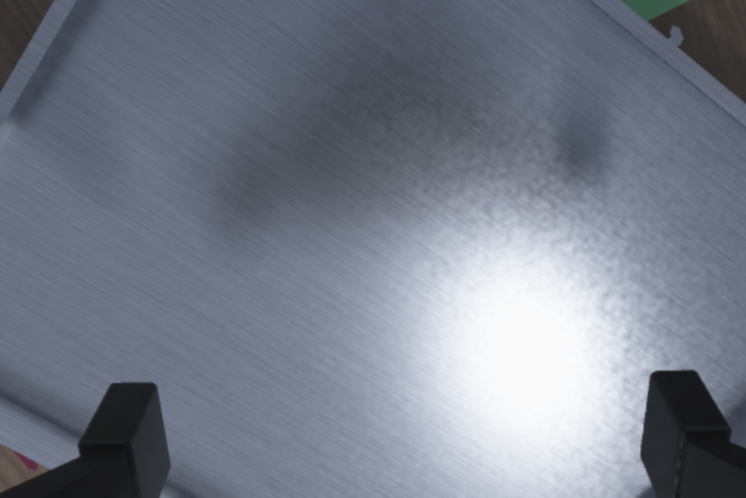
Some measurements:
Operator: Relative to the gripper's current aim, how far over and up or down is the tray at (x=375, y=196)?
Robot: Just 0.7 centimetres left and 2.7 centimetres up.
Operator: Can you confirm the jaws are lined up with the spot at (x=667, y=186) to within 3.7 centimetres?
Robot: No.
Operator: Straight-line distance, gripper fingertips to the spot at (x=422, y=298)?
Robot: approx 5.3 centimetres
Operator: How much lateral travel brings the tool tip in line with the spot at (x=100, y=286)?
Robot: 8.2 centimetres left, roughly.
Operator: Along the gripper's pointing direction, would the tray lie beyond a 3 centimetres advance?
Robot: Yes.
